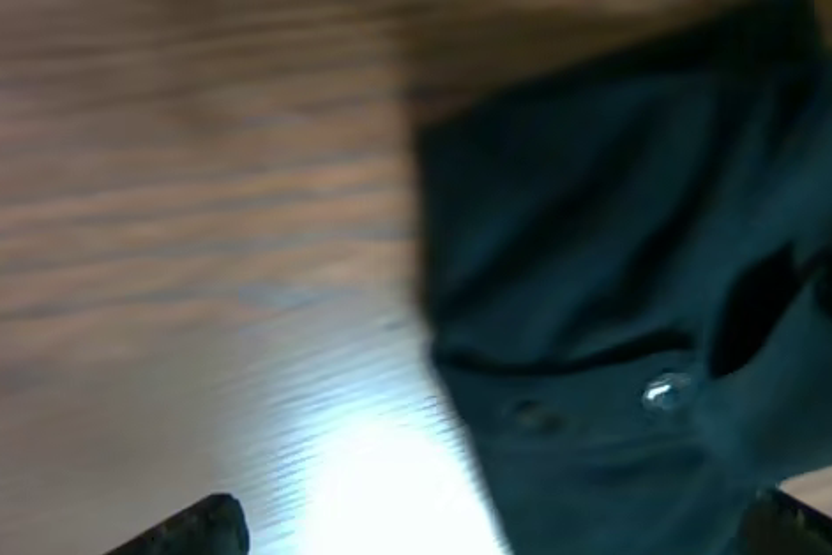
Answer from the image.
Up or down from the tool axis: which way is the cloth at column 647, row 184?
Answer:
up
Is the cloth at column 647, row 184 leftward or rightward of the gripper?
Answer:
right
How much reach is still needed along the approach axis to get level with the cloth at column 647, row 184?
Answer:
5.3 in
